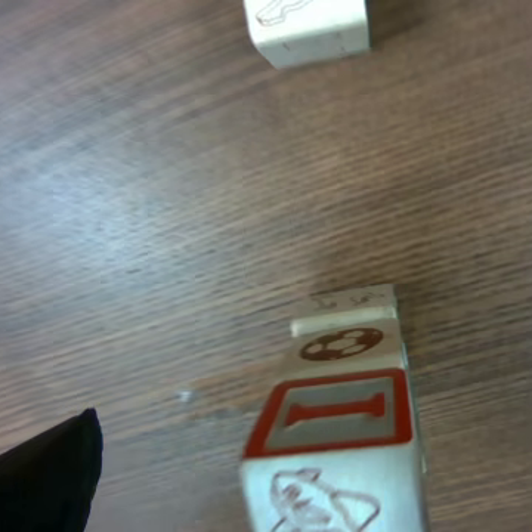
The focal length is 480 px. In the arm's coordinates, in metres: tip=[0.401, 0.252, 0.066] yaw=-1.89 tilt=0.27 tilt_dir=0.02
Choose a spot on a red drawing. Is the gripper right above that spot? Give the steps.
Red drawing: pixel (318, 509)
Going straight down, the gripper lands at: (331, 440)
Error right in the picture ≈ 0.000 m
Error up in the picture ≈ -0.002 m
Picture right, in the arm's axes = (cos(yaw), sin(yaw)) = (cos(-1.89), sin(-1.89)) = (-0.314, -0.949)
Picture up, in the arm's axes = (-sin(yaw), cos(yaw)) = (0.949, -0.314)
Move = error right * picture right + error up * picture up = 0.000 * (-0.314, -0.949) + (-0.002) * (0.949, -0.314) = (-0.002, 0.001) m
Goal = tip + move = (0.401, 0.252) + (-0.002, 0.001) = (0.399, 0.253) m
Length of the move = sqrt((-0.002)^2 + 0.001^2) = 0.002 m
Lined up (within 0.02 m)? 0.002 < 0.02, so yes
